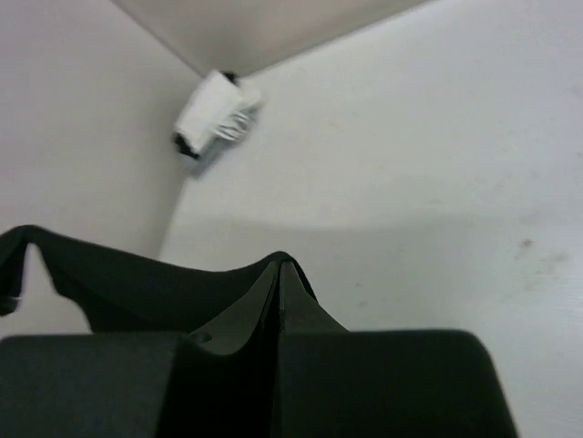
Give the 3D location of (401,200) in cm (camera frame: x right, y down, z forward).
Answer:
(14.8, -3.0, 49.1)

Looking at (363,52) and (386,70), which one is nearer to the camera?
(386,70)

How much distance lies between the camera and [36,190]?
69.4 cm

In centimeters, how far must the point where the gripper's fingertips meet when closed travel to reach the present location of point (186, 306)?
11.1

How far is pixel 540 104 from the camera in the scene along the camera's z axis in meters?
0.421

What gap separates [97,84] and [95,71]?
0.027 meters

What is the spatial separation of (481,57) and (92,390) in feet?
1.957

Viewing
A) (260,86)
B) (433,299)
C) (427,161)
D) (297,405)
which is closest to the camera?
(297,405)

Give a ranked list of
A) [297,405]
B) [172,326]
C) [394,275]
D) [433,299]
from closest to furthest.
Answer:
[297,405] → [172,326] → [433,299] → [394,275]

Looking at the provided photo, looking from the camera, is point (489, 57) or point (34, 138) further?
point (34, 138)

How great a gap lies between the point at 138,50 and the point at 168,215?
40.3 cm

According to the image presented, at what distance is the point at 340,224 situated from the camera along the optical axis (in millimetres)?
542

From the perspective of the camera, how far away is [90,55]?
768 millimetres

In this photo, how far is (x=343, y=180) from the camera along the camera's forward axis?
572mm

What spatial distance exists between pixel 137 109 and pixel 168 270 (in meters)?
0.738

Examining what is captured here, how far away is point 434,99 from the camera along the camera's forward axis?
20.46 inches

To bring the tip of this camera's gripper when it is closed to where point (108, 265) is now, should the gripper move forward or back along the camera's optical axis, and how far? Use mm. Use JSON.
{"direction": "forward", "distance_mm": 141}

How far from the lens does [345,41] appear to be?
0.706 metres

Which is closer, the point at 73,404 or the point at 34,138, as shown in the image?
the point at 73,404

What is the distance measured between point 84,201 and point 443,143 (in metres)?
0.710

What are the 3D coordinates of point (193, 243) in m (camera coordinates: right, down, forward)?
(-0.215, 0.045, 0.775)

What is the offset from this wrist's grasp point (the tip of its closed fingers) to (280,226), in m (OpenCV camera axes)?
(-0.017, -0.011, 0.474)

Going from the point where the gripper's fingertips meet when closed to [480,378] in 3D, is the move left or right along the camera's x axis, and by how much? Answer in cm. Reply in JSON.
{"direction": "right", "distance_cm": 2.1}

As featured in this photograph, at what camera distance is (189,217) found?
826mm

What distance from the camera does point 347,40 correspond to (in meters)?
0.705

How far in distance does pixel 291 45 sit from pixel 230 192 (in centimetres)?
37.5

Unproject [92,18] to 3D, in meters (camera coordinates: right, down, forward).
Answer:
(-0.436, -0.441, 0.768)
